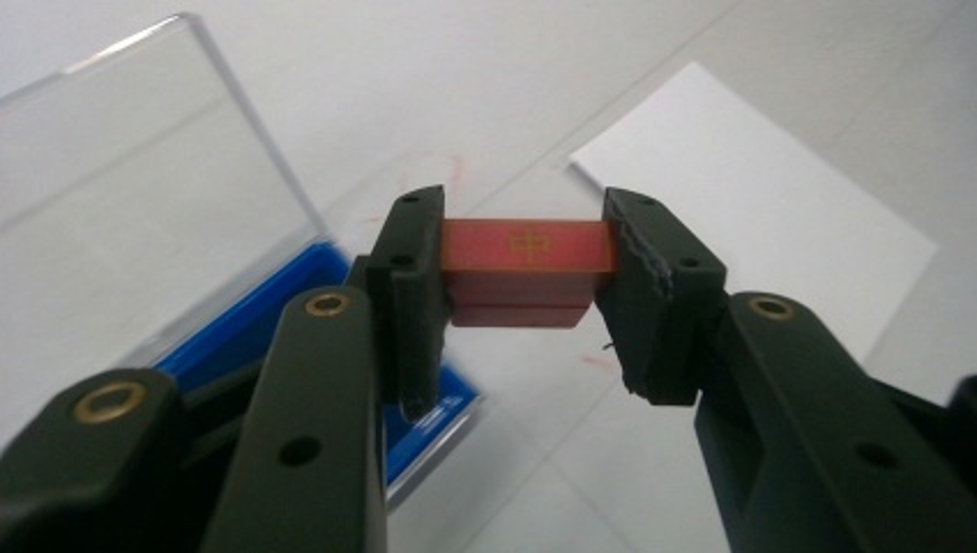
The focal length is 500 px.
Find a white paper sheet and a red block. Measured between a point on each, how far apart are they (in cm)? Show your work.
White paper sheet: at (812, 245), depth ≈ 22.8 cm
Red block: at (526, 270), depth ≈ 10.0 cm
Offset in the image plane ≈ 14.2 cm
Depth offset = 22.8 - 10.0 = 12.8 cm
Straight-line distance = √(offset in the image plane² + depth offset²) = √(14.2² + 12.8²) = 19.1 cm
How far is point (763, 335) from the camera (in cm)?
7.1
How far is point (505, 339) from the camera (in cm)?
19.6
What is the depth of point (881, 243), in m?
0.233
